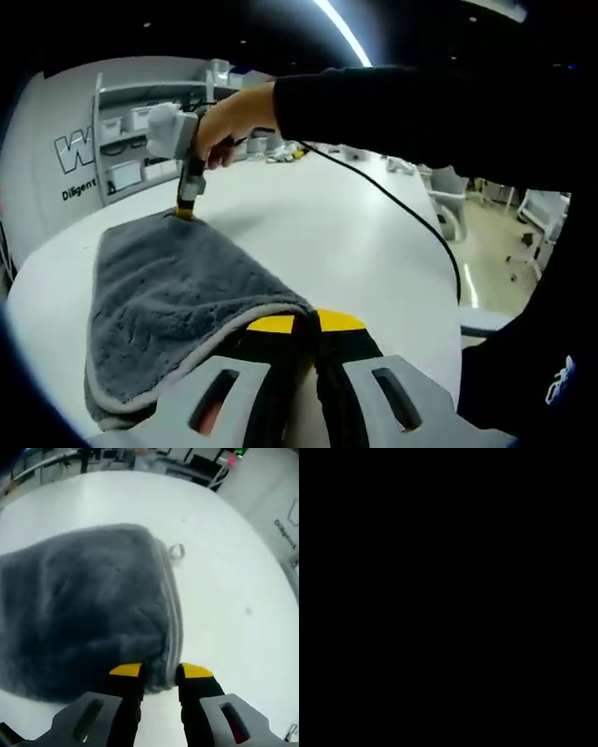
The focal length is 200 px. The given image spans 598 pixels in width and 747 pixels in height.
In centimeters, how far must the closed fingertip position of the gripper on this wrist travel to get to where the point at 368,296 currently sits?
6.6

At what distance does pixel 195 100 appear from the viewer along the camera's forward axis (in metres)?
2.153

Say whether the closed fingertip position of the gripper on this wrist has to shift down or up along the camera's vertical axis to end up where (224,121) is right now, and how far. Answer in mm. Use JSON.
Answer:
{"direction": "up", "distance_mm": 178}

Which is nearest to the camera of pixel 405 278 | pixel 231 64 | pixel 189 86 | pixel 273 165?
pixel 405 278

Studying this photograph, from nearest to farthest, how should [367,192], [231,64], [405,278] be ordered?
[405,278] → [367,192] → [231,64]

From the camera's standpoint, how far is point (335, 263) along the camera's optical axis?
19.9cm

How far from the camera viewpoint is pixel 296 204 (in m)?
0.381

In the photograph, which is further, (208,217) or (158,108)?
(208,217)

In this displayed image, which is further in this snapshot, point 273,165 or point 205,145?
point 273,165

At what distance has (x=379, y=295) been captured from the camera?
0.151 m

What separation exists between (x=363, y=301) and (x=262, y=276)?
83 millimetres

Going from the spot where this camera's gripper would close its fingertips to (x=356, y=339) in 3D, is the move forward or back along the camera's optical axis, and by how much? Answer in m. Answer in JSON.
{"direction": "back", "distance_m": 0.050}

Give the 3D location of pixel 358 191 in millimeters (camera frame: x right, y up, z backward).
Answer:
(131, 75, -447)

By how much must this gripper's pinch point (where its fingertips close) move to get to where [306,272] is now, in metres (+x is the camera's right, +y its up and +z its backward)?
(0.007, 0.002, -0.065)

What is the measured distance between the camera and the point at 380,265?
18.8 cm

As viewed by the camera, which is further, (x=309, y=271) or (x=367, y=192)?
(x=367, y=192)

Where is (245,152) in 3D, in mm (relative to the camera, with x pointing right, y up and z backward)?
(-898, 1132, -2971)

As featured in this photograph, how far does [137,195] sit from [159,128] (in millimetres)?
781

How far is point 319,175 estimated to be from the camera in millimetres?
638

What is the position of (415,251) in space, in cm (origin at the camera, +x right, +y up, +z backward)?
(13.2, -3.3, -20.3)

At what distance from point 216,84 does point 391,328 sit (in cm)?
295.3

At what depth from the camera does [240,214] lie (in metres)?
0.349

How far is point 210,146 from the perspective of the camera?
23.6 cm

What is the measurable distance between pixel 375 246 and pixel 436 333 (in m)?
0.132

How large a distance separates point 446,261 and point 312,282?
6.01 inches

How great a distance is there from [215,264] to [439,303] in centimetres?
19.9

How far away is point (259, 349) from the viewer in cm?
6.8
